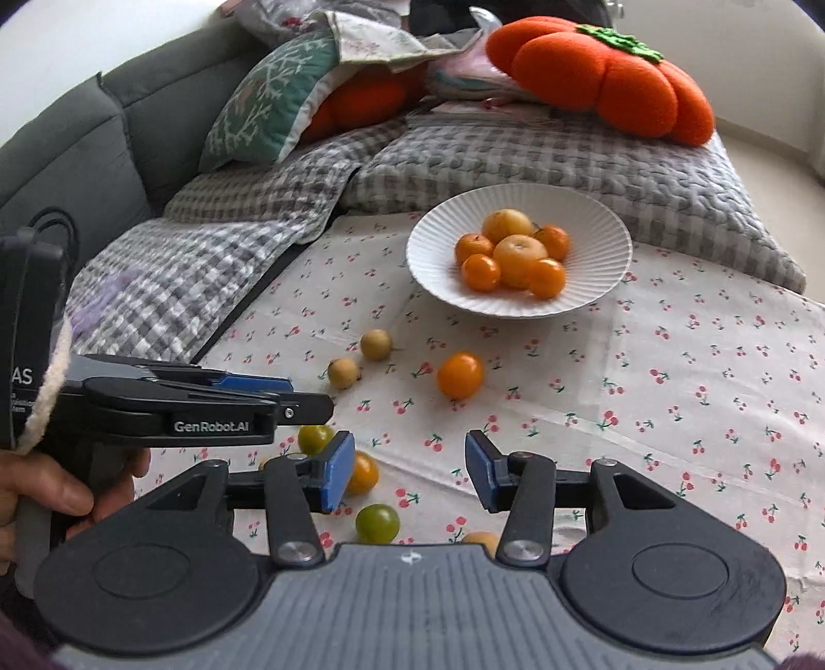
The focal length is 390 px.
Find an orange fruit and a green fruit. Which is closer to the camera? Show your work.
Orange fruit: pixel (461, 374), depth ≈ 27.6 cm
Green fruit: pixel (377, 522), depth ≈ 22.0 cm
Comparison: 22.0 < 27.6
Closer: green fruit
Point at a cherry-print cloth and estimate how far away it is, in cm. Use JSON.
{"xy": [670, 391], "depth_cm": 24.7}
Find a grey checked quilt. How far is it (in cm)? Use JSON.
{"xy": [515, 154], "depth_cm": 40.6}
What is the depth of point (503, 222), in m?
0.34
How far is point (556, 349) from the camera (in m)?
0.30
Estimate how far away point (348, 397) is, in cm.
31.5
